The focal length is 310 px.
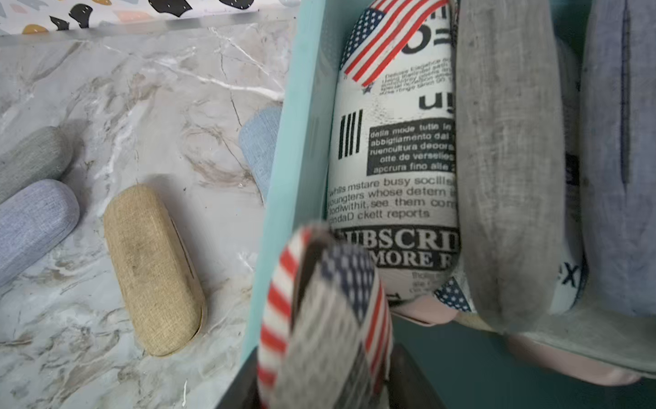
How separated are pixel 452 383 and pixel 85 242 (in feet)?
1.251

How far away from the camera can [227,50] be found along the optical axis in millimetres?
381

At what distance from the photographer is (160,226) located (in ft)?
0.951

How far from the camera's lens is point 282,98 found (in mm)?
344

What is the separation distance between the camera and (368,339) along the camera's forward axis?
0.077 m

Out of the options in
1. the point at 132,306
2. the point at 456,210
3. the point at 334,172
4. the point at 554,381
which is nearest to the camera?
the point at 456,210

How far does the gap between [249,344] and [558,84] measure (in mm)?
134

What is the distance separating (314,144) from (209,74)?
30.9 centimetres

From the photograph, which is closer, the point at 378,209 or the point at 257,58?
the point at 378,209

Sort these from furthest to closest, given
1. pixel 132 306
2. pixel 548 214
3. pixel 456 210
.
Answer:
1. pixel 132 306
2. pixel 456 210
3. pixel 548 214

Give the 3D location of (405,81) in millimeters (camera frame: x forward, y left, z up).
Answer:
(141, -37, 54)

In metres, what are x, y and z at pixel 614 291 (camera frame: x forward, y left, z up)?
(0.120, -0.111, -0.031)

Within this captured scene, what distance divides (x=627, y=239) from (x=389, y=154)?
0.093 metres

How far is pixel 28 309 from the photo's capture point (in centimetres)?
32.4

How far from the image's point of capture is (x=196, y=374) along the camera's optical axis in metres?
0.276

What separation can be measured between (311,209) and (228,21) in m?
0.384

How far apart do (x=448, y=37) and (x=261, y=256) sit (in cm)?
12.5

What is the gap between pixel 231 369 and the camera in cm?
27.2

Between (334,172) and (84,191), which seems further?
(84,191)

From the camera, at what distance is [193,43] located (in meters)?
0.395

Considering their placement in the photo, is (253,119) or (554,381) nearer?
(554,381)

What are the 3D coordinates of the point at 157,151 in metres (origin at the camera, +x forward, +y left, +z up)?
(0.354, 0.199, 0.058)

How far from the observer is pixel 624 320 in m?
0.152
